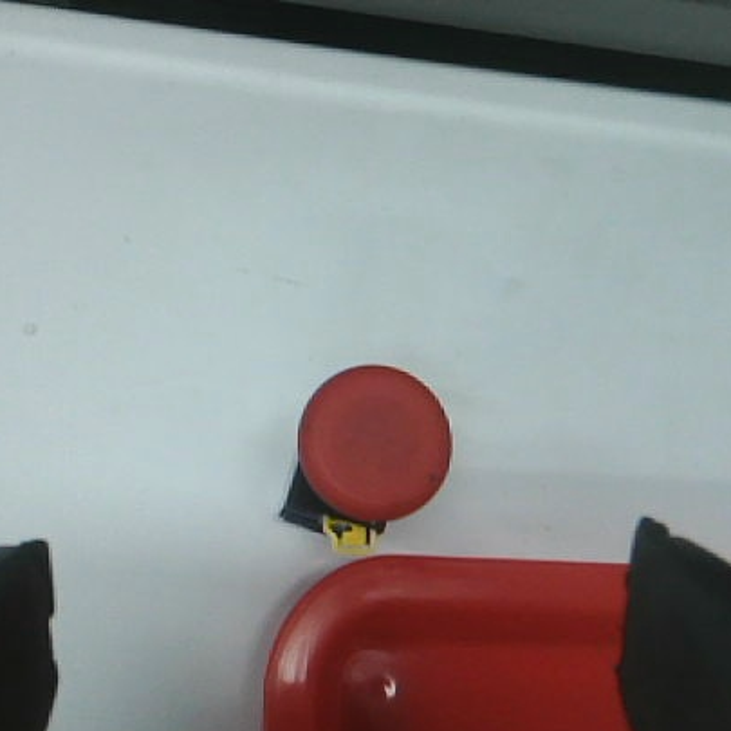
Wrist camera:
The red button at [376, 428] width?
about 3.8cm
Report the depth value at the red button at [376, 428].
about 22.2cm
